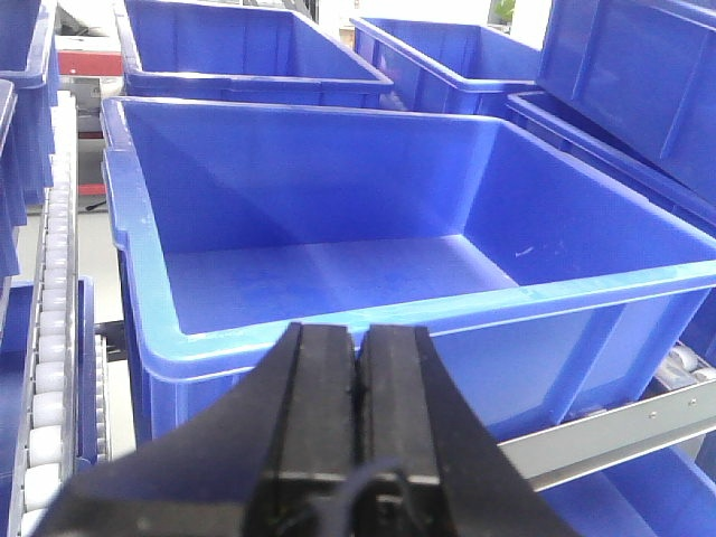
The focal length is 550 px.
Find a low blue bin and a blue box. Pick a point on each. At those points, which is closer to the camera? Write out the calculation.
Low blue bin: pixel (436, 49), depth ≈ 128.3 cm
Blue box: pixel (185, 49), depth ≈ 103.6 cm
Depths: 103.6 < 128.3
Answer: blue box
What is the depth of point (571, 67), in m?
0.758
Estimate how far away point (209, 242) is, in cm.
59.5
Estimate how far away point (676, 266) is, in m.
0.432
